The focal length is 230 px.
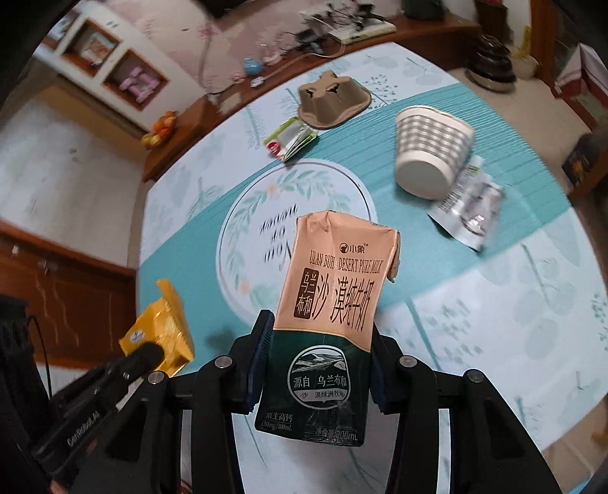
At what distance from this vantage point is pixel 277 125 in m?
0.331

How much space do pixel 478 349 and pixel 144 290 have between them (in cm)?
51.1

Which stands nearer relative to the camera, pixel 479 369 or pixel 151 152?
pixel 479 369

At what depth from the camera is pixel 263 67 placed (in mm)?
1107

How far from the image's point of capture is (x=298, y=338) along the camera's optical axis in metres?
0.086

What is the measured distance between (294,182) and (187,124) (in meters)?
1.242

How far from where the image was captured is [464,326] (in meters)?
0.163

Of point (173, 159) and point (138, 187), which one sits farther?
point (138, 187)

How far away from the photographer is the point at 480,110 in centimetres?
20.0

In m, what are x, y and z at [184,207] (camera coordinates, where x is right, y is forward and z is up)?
(-0.235, 0.371, 0.094)

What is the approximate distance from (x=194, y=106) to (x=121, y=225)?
5.049ft

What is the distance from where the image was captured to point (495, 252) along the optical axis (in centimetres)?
16.6

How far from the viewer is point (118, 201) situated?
178.8 centimetres

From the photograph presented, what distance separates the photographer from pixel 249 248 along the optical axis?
0.277 metres

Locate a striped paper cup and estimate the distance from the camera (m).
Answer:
(429,148), 0.163 m

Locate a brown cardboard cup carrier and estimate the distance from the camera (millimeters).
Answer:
[334,101], 267 millimeters

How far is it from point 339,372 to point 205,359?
245 mm

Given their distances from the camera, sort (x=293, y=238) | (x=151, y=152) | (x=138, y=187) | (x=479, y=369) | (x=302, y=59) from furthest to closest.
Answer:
1. (x=138, y=187)
2. (x=151, y=152)
3. (x=302, y=59)
4. (x=293, y=238)
5. (x=479, y=369)

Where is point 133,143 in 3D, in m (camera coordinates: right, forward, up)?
(-2.261, 1.967, 1.452)

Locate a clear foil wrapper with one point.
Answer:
(469, 205)
